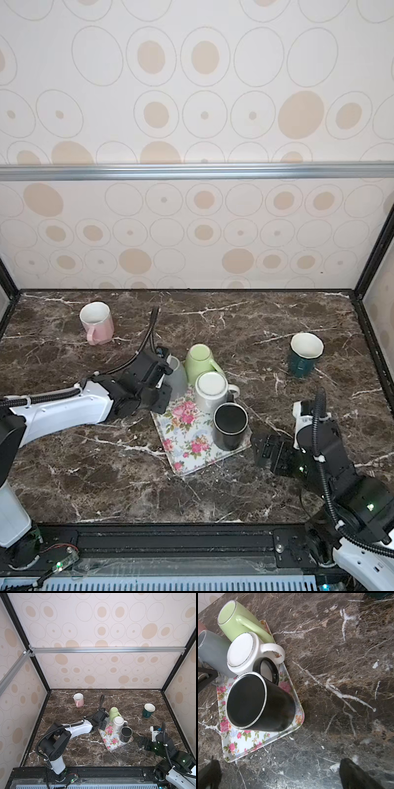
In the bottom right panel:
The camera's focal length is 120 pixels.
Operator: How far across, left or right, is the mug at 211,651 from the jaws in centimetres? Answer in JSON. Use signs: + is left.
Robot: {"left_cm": 15.4}
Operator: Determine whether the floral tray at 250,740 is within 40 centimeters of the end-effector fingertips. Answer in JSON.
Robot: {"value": true}
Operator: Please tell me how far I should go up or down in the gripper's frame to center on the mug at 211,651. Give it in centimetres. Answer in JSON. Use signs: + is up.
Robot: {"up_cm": 4.6}
